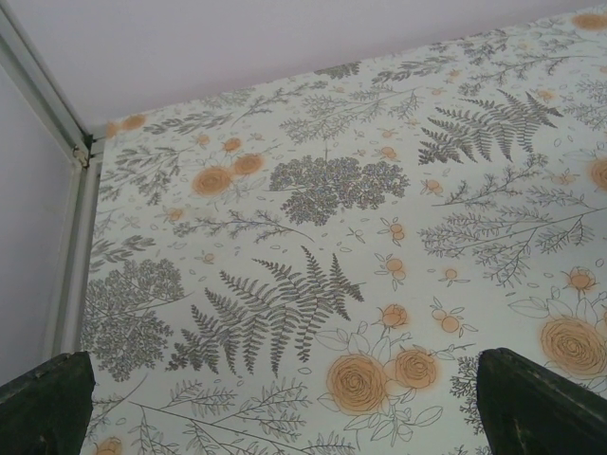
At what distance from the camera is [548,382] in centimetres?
7.6

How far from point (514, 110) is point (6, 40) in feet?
1.723

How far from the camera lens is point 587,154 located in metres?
0.387

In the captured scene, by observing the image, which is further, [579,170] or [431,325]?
[579,170]

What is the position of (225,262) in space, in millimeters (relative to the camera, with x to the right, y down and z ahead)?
(-68, 30, 349)

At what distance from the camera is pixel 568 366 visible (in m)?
0.276

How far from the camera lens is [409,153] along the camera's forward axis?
409 mm

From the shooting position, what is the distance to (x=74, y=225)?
43.3 cm

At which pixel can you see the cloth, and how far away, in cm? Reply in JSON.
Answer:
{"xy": [279, 190], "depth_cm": 39.4}

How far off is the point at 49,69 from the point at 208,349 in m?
0.374

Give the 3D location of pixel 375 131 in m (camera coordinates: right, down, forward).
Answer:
(0.073, -0.100, 0.433)

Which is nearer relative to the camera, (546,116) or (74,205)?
(546,116)

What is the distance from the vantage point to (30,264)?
1.224 feet

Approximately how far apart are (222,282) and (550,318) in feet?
0.798

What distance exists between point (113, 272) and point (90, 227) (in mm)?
84

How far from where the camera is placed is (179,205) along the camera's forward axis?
0.395 m

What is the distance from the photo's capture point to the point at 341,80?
0.493 meters

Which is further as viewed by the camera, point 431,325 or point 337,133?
point 337,133
